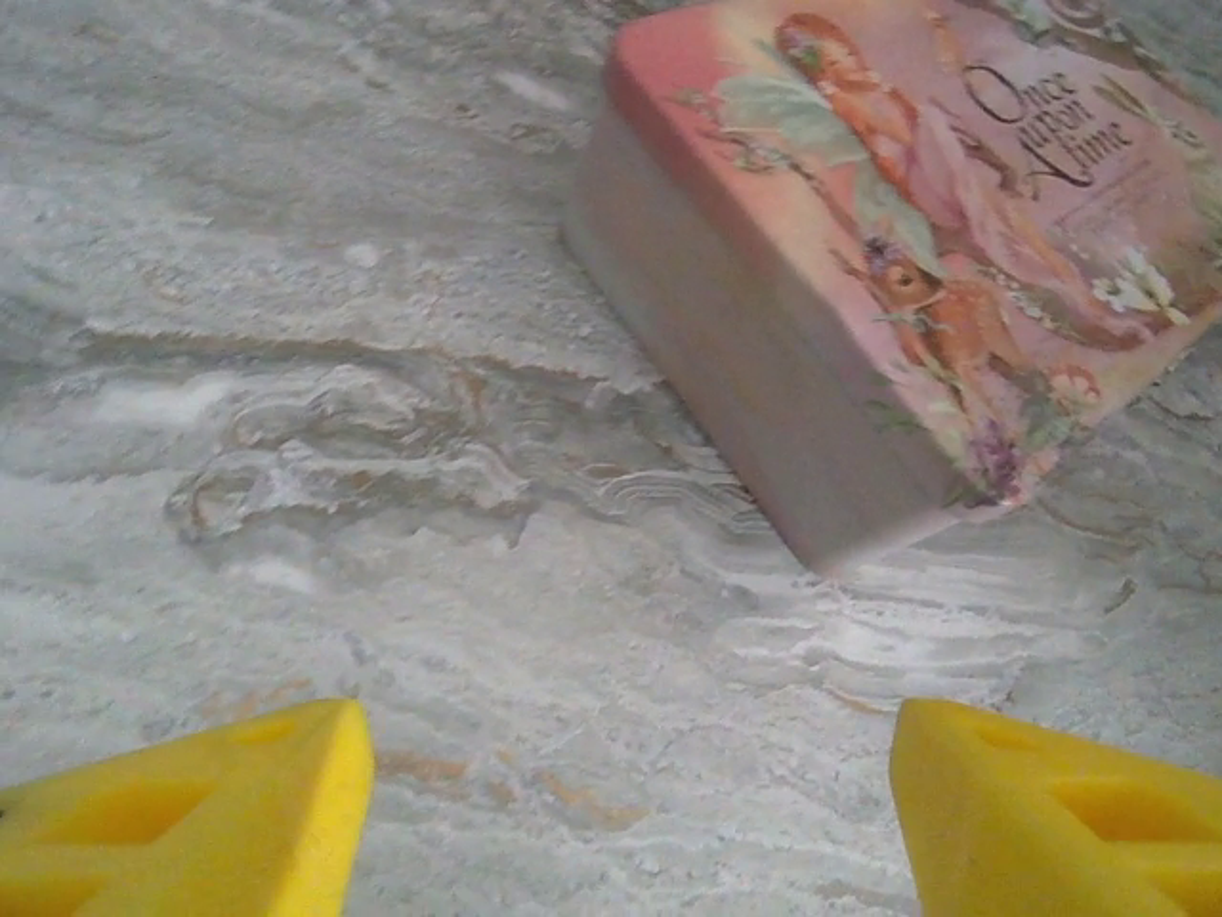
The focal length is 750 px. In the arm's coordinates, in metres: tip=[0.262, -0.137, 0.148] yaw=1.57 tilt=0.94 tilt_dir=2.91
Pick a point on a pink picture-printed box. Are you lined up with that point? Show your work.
Pink picture-printed box: at (905, 237)
Going straight down, the gripper lands at: (488, 787)
Gap right in the picture ≈ 0.099 m
Gap up in the picture ≈ 0.147 m
Picture right, in the arm's axes = (cos(yaw), sin(yaw)) = (cos(1.57), sin(1.57)) = (0.001, 1.000)
Picture up, in the arm's axes = (-sin(yaw), cos(yaw)) = (-1.000, 0.001)
Move = gap right × picture right + gap up × picture up = 0.099 × (0.001, 1.000) + 0.147 × (-1.000, 0.001) = (-0.147, 0.099) m
Goal = tip + move = (0.262, -0.137) + (-0.147, 0.099) = (0.115, -0.038) m
Distance to move = √((-0.147)² + 0.099²) = 0.177 m
Lined up (within 0.02 m)? 0.177 ≥ 0.02, so no
